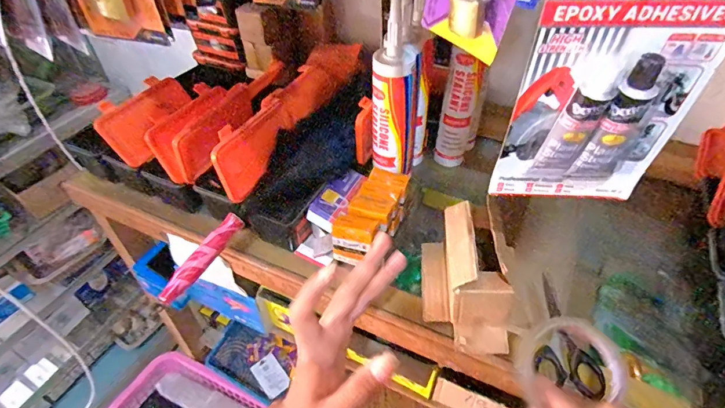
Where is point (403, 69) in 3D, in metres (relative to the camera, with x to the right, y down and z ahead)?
(0.044, -0.148, 0.460)

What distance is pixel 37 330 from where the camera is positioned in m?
1.167

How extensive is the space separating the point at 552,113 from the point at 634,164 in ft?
0.241

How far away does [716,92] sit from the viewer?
1.961 ft

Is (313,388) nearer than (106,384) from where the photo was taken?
Yes

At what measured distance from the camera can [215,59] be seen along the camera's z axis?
817 millimetres

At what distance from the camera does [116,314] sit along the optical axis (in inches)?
56.53

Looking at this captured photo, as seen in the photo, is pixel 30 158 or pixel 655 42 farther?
pixel 30 158

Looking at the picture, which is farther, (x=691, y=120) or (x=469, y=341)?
(x=691, y=120)

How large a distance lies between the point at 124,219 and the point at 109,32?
1.366 ft

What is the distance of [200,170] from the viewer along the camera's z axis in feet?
1.779

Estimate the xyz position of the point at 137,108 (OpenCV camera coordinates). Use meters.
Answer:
(-0.337, -0.142, 0.608)

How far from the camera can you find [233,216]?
1.548 ft

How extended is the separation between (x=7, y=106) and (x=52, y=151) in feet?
0.431

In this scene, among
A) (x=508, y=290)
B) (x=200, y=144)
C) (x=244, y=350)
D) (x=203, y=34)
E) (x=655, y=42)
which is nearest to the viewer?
(x=655, y=42)

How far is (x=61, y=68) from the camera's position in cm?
104.4

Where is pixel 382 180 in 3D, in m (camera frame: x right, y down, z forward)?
(0.026, -0.030, 0.532)

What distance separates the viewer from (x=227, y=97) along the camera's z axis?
1.768 feet

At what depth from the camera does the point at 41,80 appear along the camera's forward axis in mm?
1022

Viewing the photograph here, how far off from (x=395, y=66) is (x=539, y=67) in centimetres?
25.4

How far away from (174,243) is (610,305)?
656 mm

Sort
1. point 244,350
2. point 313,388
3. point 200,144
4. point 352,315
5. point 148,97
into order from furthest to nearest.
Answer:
point 244,350
point 148,97
point 200,144
point 352,315
point 313,388

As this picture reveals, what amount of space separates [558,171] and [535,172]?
1.4 cm
